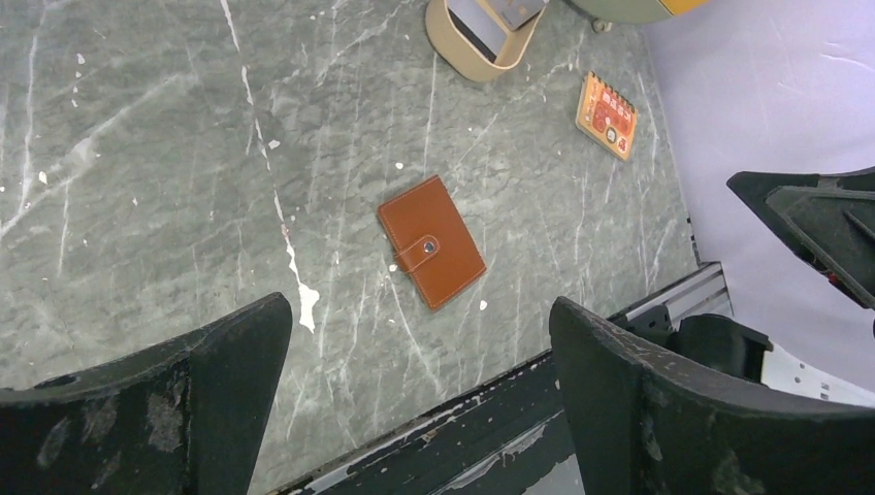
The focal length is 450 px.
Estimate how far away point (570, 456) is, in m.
0.486
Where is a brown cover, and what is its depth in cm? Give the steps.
Position in the image: (435, 248)
Edges: (404, 193), (458, 294)
Span in the image = sqrt((458 - 404)**2 + (294 - 193)**2) = 115 px
True span ~ 10.4 cm
Depth = focal length * true span / span in the image = 450 * 10.4 / 115 = 40.7 cm
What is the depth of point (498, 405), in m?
0.445
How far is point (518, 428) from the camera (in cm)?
45.6
